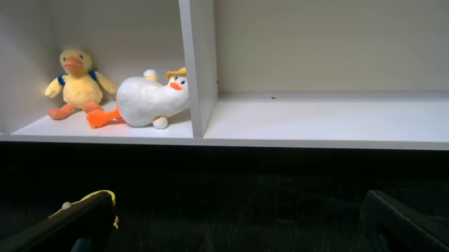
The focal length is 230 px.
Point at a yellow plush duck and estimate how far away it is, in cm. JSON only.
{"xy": [83, 94], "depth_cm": 41.7}
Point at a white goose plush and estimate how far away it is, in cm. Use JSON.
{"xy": [150, 101], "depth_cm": 33.2}
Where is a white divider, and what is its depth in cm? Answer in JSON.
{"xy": [195, 38], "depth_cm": 28.0}
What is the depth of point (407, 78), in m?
0.457
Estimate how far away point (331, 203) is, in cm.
32.2
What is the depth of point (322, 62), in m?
0.455
